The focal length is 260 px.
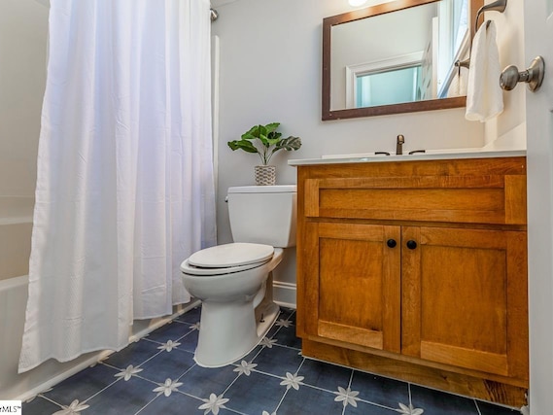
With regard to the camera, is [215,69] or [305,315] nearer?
[305,315]

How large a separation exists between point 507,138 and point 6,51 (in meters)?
2.31

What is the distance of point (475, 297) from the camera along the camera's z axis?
0.82 metres

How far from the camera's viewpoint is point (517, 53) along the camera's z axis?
90cm

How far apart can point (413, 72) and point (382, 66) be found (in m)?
0.17

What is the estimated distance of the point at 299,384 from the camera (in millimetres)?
978

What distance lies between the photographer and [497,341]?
2.60 ft

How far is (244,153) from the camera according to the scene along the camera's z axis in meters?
1.83

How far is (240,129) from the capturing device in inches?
73.1

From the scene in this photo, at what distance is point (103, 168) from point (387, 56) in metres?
1.52

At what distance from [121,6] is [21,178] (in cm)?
107

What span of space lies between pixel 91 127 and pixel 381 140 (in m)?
1.36

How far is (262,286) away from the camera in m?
1.37

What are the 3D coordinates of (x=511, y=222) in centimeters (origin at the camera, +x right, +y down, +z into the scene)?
(72, 4, 77)

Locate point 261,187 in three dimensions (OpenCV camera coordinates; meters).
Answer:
(-0.08, -0.11, 1.44)

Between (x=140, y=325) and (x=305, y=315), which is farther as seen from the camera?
(x=140, y=325)

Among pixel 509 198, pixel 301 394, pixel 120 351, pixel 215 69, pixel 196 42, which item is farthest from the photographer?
pixel 215 69

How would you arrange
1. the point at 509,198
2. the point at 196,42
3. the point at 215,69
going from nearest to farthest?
the point at 509,198, the point at 196,42, the point at 215,69

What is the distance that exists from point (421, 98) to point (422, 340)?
1.17m

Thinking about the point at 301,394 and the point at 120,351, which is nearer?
the point at 301,394

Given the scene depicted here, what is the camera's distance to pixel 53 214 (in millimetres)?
949

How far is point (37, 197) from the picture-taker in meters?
0.90

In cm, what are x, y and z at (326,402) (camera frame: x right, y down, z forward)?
(17, 67, 89)
